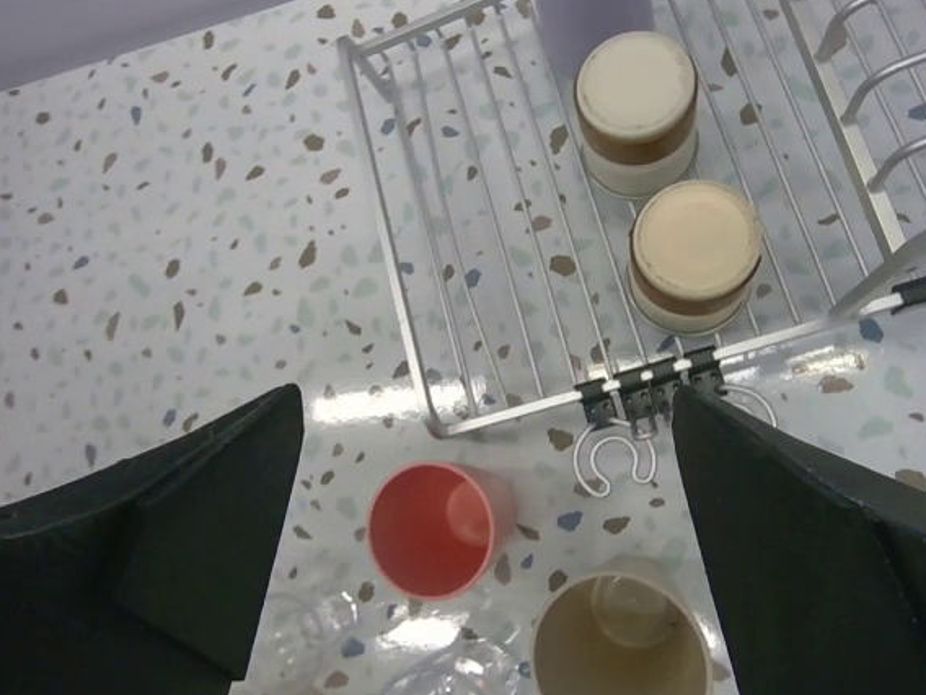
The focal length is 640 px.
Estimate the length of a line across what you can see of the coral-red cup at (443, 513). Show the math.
True size ≈ 8.2 cm
Edge pixels: (396, 588), (473, 466)
Size in pixels = √((473 - 396)² + (588 - 466)²) = 144 px
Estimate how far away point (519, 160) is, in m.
0.51
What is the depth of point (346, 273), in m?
0.53
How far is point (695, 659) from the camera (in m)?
0.33
